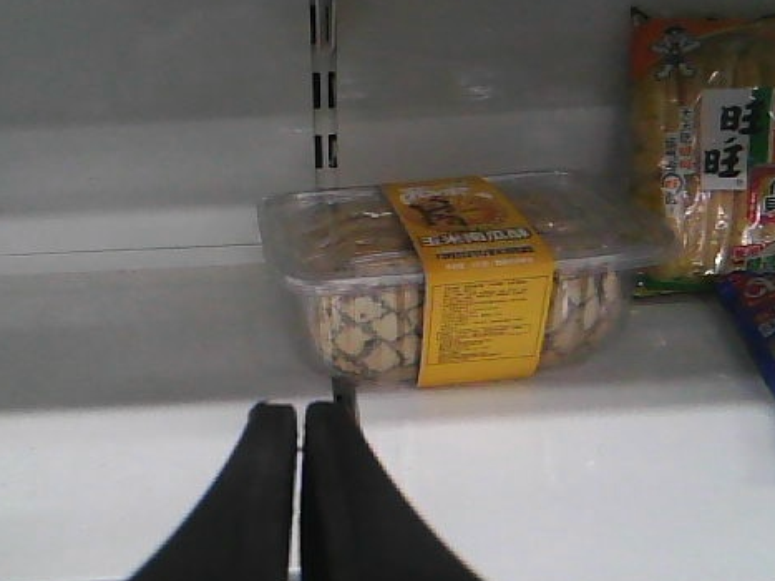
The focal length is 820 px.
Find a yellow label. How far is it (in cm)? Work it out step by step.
Position in the image: (488, 263)
Endpoints: (424, 286), (553, 262)
Size in the image = √((553 - 424)² + (286 - 262)²) = 131 px
True size ≈ 7.4 cm
Distance = focal length · true size / size in the image = 820 · 7.4 / 131 = 46.3 cm
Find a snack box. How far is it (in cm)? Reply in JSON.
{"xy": [365, 271], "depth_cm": 46.7}
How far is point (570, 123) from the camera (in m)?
0.647
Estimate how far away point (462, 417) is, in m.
0.482
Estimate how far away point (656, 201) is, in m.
0.600
